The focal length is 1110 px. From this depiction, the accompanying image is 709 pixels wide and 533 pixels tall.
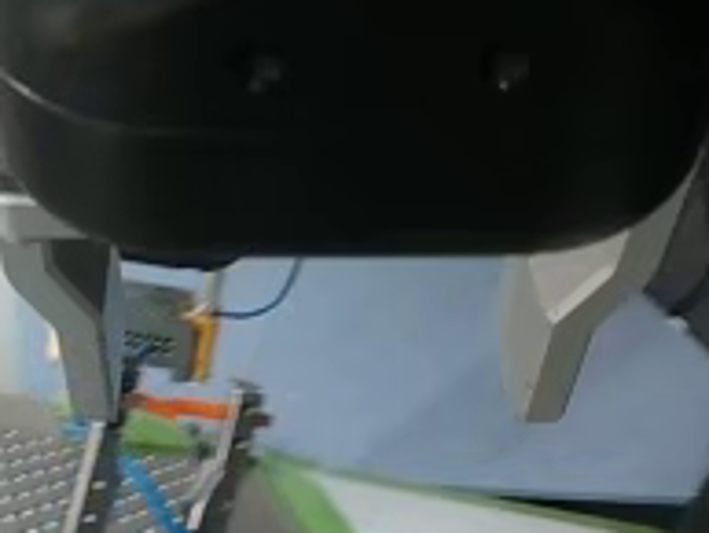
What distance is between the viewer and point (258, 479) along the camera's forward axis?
0.657m

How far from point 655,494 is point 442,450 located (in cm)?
16.2

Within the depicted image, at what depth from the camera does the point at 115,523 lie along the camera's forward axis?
527 millimetres

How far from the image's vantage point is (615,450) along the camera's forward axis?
0.885 m

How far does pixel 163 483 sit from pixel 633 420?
0.472m

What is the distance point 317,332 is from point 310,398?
4.19 inches

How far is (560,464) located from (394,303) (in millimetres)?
232

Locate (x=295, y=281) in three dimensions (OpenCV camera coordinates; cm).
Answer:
(-5.3, 1.3, 100.4)

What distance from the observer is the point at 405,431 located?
831 millimetres

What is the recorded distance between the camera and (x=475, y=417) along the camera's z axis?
875 millimetres

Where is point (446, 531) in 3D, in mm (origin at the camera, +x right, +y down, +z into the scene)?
(56, 161, 681)

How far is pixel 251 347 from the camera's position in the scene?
2.881ft

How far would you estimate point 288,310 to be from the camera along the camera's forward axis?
0.950m

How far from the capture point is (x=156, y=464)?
622mm

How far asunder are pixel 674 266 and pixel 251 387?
1034 millimetres

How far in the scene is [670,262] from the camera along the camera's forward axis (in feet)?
3.931

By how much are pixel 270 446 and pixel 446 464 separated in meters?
0.138

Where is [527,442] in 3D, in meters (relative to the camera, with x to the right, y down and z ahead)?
(0.131, 0.135, 0.863)
